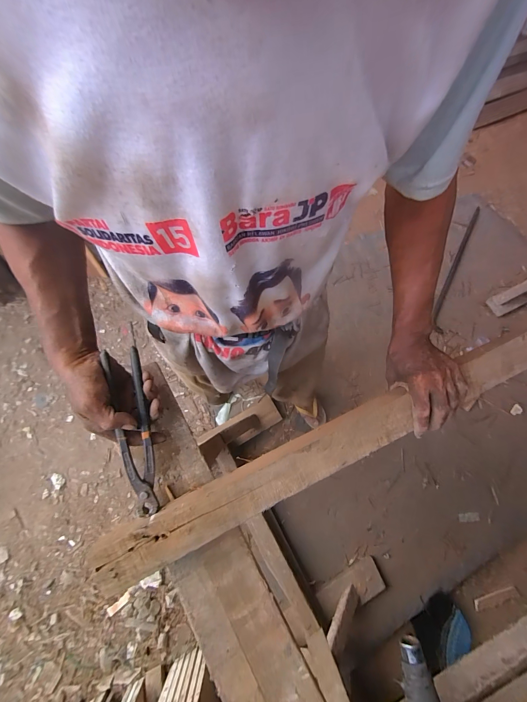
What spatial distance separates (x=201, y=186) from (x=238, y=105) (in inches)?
1.86

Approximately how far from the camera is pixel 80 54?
0.129 metres

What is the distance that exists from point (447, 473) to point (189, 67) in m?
1.430

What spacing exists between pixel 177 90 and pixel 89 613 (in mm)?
1460

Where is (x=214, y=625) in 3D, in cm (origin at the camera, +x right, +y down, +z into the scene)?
(-6.2, 34.7, 35.6)

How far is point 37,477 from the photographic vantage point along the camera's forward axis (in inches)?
44.30

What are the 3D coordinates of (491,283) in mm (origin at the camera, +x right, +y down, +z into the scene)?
(1190, -353, 1473)

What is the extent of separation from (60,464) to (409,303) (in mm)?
1384

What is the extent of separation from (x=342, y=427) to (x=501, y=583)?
125.6 centimetres

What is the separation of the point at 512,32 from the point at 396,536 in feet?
4.329

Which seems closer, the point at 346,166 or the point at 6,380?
the point at 346,166

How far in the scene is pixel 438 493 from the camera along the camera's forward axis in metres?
1.120

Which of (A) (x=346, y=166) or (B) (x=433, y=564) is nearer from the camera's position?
(A) (x=346, y=166)

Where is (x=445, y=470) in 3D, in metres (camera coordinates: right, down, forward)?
(0.743, 0.489, 1.150)

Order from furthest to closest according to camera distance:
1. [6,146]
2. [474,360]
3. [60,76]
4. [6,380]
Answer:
1. [6,380]
2. [474,360]
3. [6,146]
4. [60,76]

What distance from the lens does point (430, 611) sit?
102.9 cm

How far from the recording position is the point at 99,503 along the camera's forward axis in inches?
43.83

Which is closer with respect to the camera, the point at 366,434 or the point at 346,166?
the point at 346,166

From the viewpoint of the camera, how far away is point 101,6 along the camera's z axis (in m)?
0.115

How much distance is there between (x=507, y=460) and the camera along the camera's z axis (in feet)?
3.773

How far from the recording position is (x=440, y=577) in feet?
3.406

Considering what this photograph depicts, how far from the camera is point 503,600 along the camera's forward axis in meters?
1.048

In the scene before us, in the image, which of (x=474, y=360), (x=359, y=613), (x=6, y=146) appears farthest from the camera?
(x=359, y=613)
